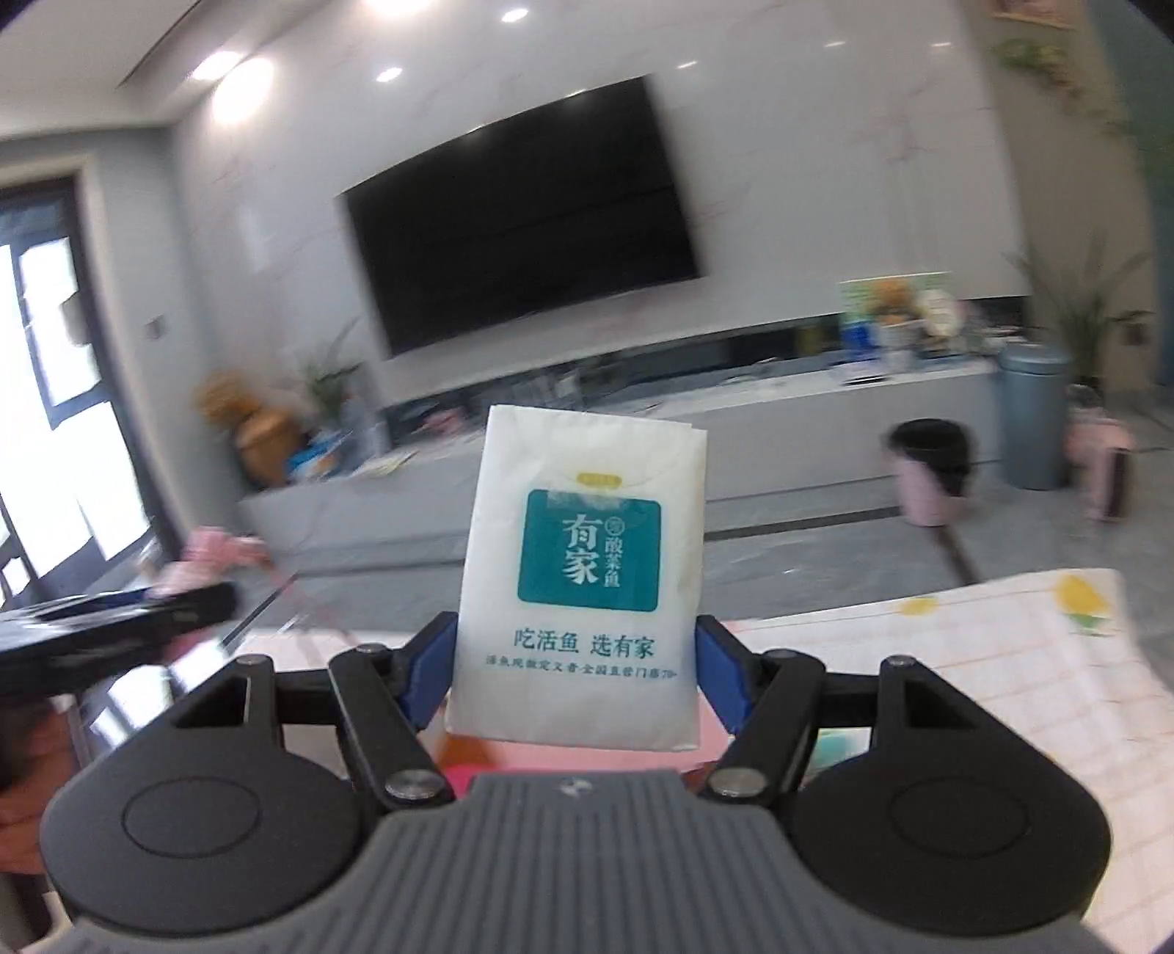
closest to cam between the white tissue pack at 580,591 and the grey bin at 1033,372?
the white tissue pack
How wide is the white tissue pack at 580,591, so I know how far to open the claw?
6.0cm
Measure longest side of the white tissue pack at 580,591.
9.0cm
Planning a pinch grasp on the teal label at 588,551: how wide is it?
3.5cm
